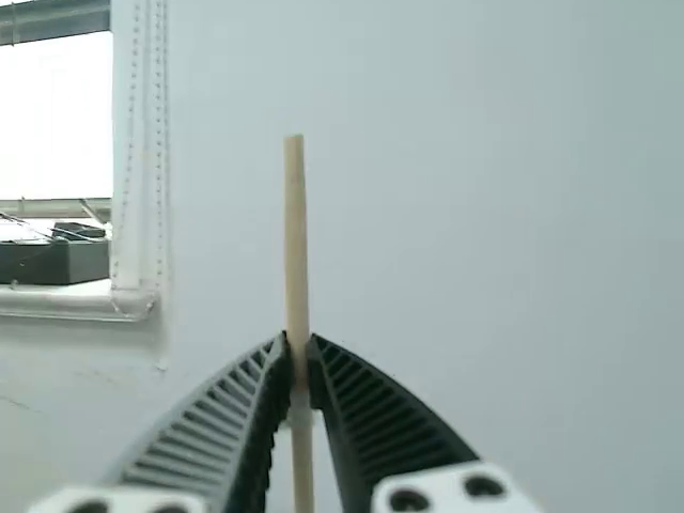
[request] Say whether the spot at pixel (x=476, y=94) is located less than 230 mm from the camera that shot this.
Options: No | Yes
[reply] No
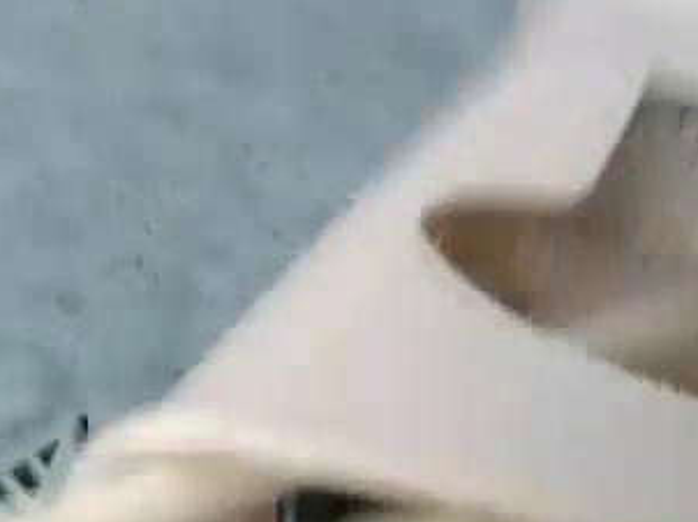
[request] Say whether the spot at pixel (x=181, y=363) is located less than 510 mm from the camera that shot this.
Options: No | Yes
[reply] Yes
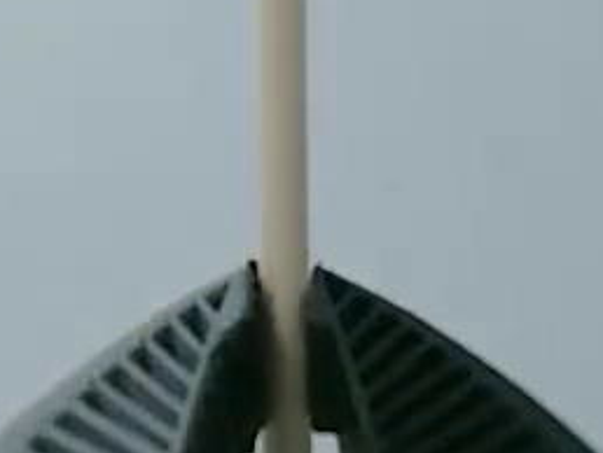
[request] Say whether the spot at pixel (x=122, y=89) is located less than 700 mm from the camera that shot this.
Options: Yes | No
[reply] Yes
